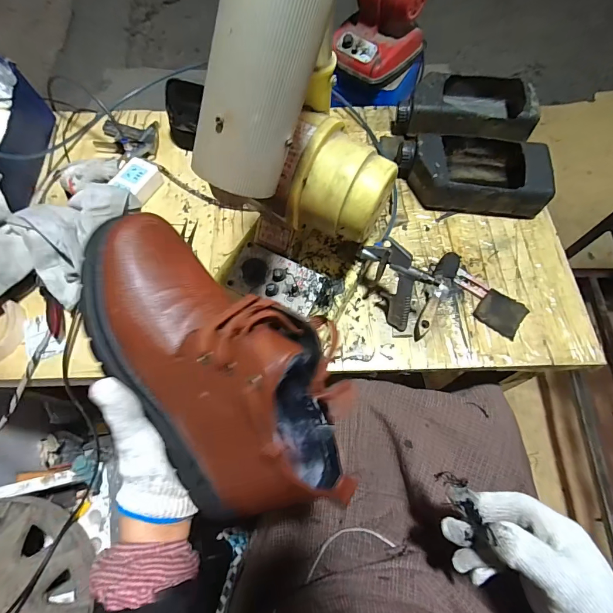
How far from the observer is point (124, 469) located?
0.941ft

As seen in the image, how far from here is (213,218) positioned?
0.581 meters

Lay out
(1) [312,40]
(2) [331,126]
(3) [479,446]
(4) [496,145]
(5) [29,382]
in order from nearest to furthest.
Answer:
(1) [312,40] < (2) [331,126] < (3) [479,446] < (5) [29,382] < (4) [496,145]

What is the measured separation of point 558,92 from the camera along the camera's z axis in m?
1.488

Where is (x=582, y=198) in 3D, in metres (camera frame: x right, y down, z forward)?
(0.940, -0.366, 1.230)

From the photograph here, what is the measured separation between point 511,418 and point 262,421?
0.399m

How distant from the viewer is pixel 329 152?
0.358 meters

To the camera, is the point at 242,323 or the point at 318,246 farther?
the point at 318,246

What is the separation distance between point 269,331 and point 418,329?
0.962ft

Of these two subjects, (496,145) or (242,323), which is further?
(496,145)

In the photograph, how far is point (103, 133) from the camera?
64.9cm

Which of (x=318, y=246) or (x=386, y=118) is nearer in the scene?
(x=318, y=246)

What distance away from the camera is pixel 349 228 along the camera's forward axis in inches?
15.01

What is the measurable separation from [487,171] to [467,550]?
55.7cm

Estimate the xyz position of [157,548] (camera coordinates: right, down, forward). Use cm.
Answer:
(-12.0, 19.5, 29.1)

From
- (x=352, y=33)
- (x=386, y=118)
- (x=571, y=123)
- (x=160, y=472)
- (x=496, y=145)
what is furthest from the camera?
(x=571, y=123)

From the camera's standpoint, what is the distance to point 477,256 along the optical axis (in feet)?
1.826

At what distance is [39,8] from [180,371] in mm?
2214

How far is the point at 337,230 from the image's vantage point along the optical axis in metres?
0.395

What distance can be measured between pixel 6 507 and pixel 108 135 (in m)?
0.624

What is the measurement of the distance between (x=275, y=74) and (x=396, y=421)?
0.394 metres

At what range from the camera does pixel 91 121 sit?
66.5 cm

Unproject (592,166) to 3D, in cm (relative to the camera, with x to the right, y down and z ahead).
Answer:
(105.6, -51.8, 133.3)
